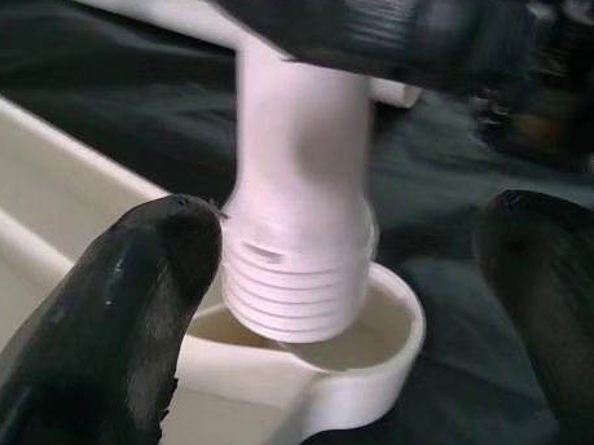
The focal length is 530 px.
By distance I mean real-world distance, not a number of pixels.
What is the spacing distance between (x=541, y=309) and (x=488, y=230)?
2.1 cm

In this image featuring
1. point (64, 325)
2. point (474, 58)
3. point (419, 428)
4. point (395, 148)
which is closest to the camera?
point (64, 325)

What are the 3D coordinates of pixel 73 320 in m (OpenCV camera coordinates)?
(-0.026, 0.011, 0.063)

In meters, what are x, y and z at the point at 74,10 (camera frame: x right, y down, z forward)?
(-0.200, -0.191, 0.461)

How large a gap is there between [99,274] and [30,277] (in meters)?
0.175

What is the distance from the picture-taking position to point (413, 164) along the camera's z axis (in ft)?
1.079

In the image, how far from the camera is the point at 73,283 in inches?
2.67

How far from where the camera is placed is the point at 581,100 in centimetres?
9.3

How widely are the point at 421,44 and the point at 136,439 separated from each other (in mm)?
71

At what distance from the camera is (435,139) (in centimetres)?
35.2

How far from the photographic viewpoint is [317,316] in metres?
0.173

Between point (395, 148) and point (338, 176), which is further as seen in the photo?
point (395, 148)

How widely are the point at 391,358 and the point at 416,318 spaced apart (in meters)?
0.022

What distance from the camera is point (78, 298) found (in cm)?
6.5

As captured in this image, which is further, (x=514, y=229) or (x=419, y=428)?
(x=419, y=428)

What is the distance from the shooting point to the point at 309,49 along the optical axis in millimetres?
94

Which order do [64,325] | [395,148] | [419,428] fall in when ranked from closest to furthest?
[64,325]
[419,428]
[395,148]

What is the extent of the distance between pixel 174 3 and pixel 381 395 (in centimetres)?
36.4

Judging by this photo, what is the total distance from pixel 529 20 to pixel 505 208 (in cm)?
3.1

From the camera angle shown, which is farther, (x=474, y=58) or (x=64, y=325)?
(x=474, y=58)

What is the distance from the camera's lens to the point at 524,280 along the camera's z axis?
8.2cm

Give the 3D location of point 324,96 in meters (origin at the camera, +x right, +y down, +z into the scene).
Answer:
(0.007, -0.033, 0.132)

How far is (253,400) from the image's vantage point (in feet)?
0.585
